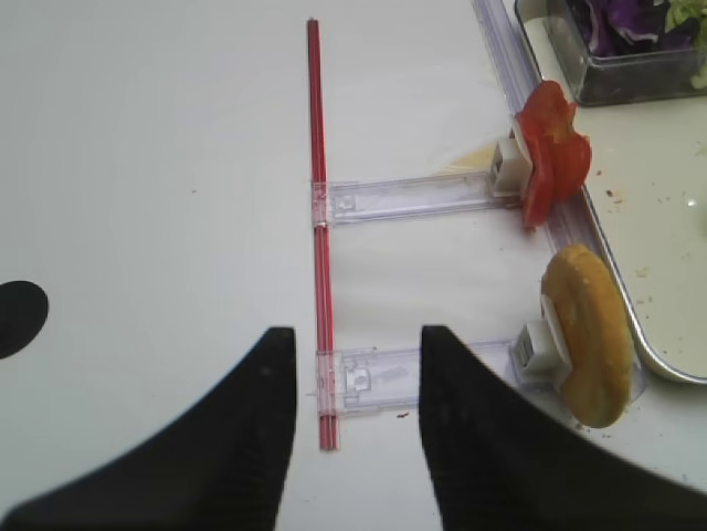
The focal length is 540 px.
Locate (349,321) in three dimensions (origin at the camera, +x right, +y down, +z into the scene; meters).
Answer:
(-0.003, 0.049, 0.329)

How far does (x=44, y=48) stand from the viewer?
46.7cm

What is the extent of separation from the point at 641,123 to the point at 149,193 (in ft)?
1.17

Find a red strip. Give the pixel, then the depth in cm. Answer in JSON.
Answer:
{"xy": [322, 254], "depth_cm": 35.1}

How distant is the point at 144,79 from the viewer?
1.455ft

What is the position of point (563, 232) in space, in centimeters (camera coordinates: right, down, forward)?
(13.5, -0.5, 35.2)

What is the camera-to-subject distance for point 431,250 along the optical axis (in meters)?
0.35

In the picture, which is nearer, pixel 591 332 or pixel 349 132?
pixel 591 332

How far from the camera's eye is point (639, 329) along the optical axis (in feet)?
0.98

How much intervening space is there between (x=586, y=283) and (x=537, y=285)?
0.10m

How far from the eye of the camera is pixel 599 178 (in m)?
0.37

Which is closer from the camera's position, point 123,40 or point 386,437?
point 386,437

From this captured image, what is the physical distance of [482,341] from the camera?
31.9 cm

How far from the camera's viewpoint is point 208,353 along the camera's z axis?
0.32m

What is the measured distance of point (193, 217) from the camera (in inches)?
14.63

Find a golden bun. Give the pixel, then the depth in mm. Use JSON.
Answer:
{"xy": [591, 333], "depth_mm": 233}

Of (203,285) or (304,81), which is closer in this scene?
(203,285)

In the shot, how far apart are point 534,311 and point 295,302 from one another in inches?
5.71

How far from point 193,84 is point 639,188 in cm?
34.0
